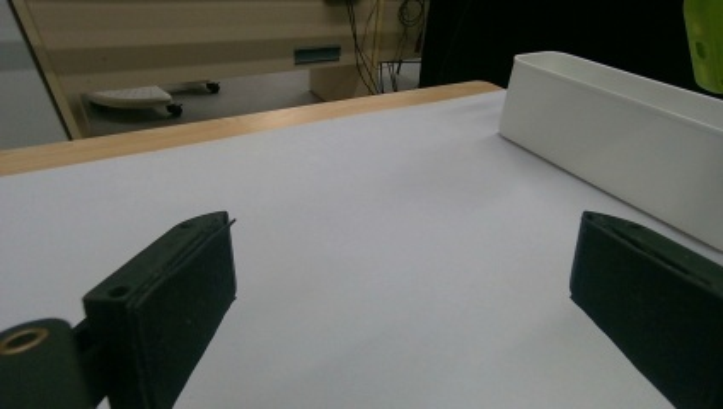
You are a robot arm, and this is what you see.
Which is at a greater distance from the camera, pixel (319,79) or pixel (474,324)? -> pixel (319,79)
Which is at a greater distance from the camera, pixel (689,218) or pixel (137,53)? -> pixel (137,53)
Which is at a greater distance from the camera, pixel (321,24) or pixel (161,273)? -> pixel (321,24)
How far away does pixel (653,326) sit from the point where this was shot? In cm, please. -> 7.2 cm
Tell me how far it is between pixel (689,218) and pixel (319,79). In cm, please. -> 196.8 cm
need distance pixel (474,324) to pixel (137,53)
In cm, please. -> 138.2 cm
